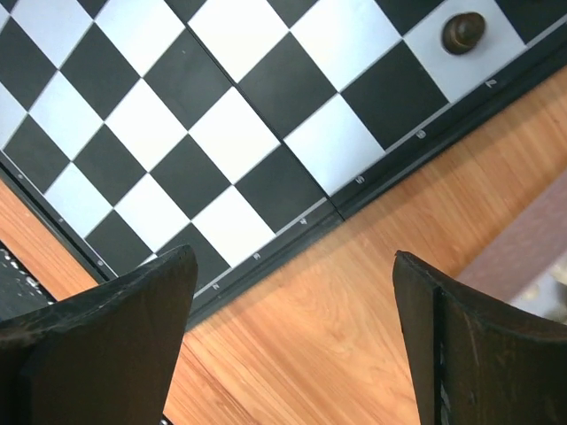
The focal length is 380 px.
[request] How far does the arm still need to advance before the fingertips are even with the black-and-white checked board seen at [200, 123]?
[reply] 3.0 inches
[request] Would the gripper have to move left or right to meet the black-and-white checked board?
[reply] Left
